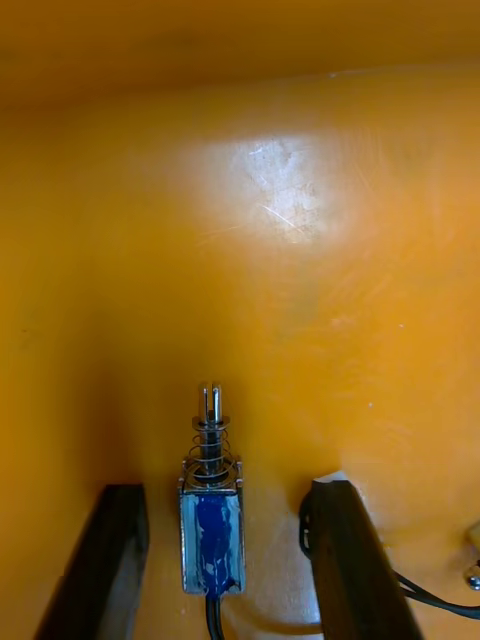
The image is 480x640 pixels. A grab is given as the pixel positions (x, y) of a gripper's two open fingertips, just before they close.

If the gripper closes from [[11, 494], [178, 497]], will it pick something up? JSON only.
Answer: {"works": false, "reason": "finger_hits_object"}

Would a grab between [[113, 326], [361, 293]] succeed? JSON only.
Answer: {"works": false, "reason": "misses"}

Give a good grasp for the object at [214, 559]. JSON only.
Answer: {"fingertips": [[133, 503], [283, 492]]}

